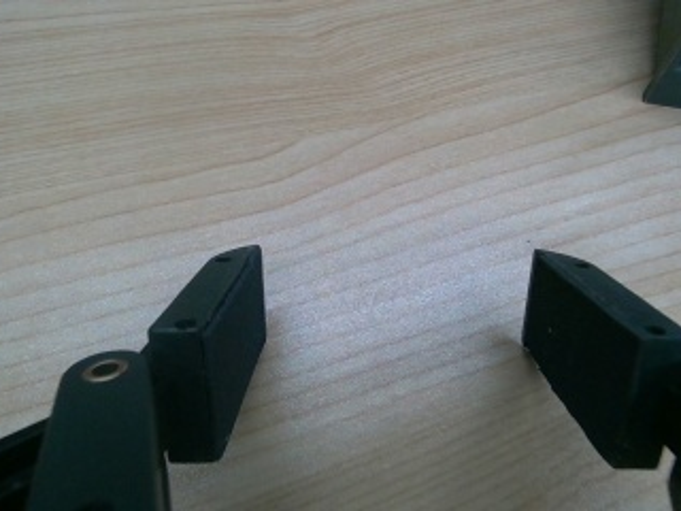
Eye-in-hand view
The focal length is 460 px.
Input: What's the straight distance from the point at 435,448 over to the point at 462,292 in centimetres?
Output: 3.8
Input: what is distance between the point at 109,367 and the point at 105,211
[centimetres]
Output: 7.1
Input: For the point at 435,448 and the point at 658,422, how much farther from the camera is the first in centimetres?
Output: 3.6
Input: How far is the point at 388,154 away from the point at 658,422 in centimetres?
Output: 9.8
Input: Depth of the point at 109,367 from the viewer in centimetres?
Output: 6.9
